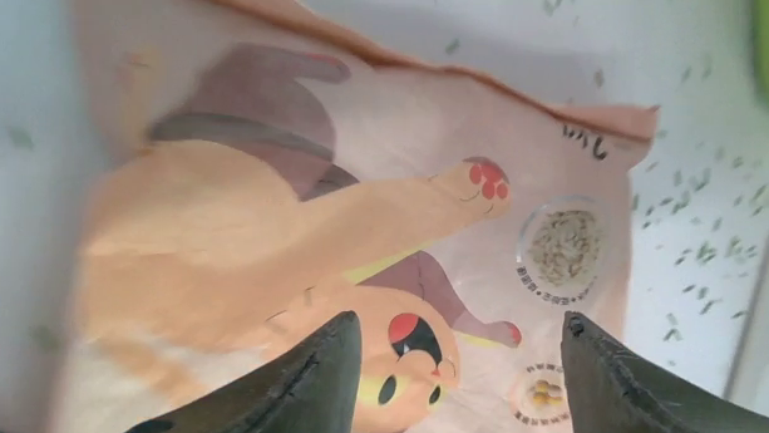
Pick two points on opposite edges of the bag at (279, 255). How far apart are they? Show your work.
Actual size ≈ 24.2 cm
Endpoints: (86, 226), (623, 309)
Apparent size = √((623 - 86)² + (309 - 226)²) = 543 px
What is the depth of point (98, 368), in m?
0.17
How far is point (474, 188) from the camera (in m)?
0.23
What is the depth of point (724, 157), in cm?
36.5
